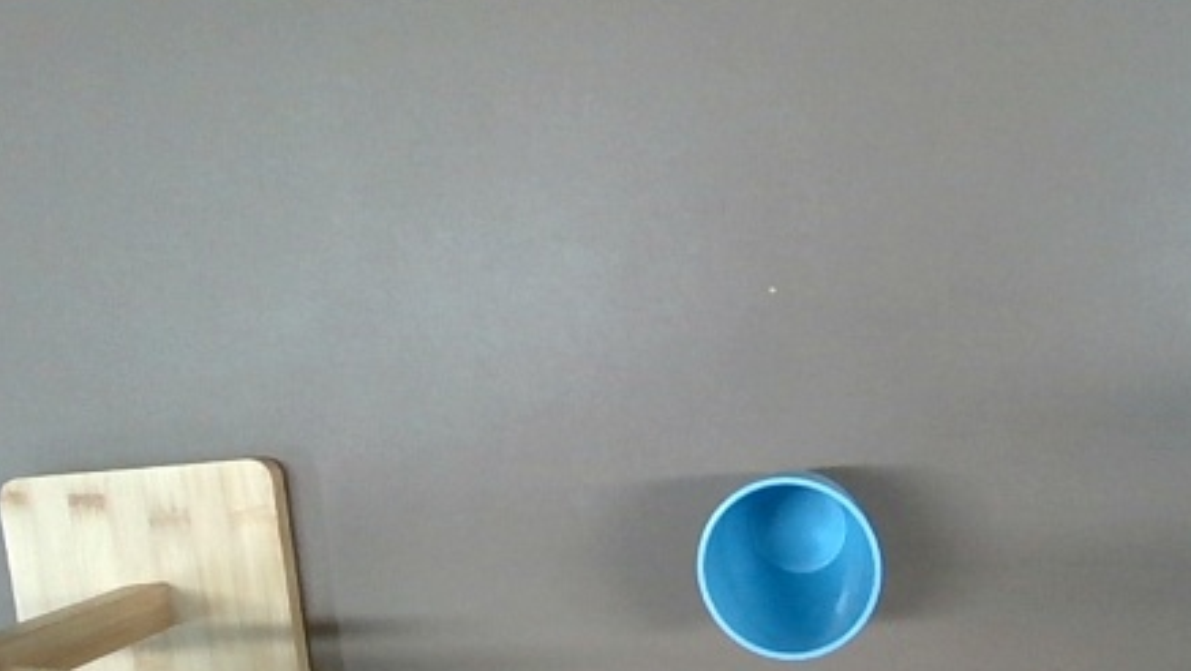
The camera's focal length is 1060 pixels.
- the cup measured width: 84 mm.
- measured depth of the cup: 554 mm.
